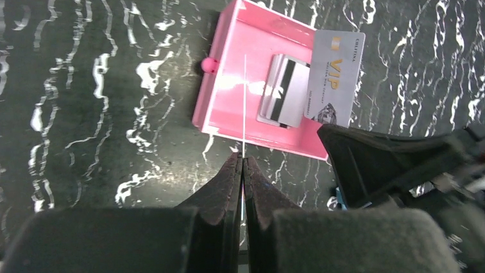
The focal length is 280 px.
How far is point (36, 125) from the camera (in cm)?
30.6
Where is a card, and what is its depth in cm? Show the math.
Location: (337, 52)
Edges: (327, 123), (340, 30)
Size in pixels = √((340 − 327)² + (123 − 30)²) = 94 px
True size ≈ 8.4 cm
Distance = focal length × true size / size in pixels = 280 × 8.4 / 94 = 25.0 cm
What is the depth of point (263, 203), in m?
0.08
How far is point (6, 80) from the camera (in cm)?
29.1
